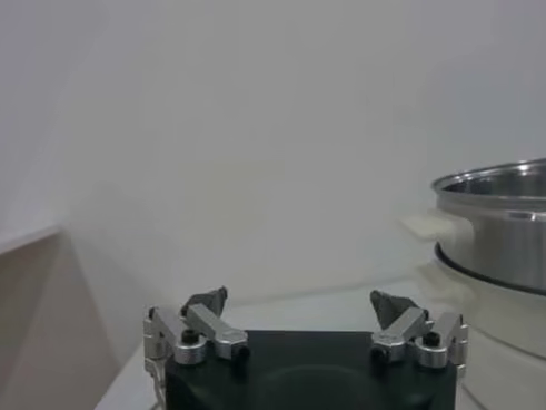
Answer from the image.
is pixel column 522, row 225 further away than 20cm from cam Yes.
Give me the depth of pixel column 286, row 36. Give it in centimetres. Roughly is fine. Roughly 62cm.
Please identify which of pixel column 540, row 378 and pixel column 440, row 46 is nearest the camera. Pixel column 540, row 378.
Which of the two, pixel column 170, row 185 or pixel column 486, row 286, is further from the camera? Pixel column 170, row 185.
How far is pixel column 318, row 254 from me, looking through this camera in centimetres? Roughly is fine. Roughly 69cm.
